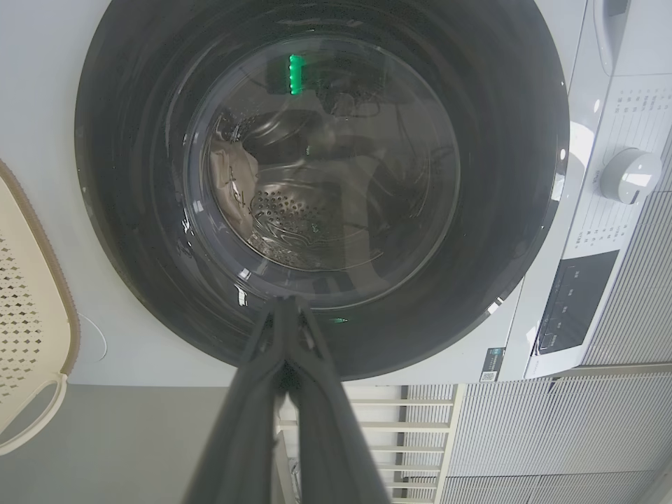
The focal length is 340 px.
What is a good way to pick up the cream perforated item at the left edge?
Grip its curved handle or rim
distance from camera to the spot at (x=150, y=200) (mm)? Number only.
351
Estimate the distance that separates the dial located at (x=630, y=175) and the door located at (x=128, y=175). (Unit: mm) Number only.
524
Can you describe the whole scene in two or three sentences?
A white front-loading washing machine with a large, dark round door fills most of the view, and it appears turned sideways, with its control panel on the right. A cream perforated basket is at the left edge, and a pale barred rack is at the bottom. A dark gripper reaches up from the bottom edge in front of the machine.
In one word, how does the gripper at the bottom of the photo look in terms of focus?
Blurry
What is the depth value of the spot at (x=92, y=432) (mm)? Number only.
595
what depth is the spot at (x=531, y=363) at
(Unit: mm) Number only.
508
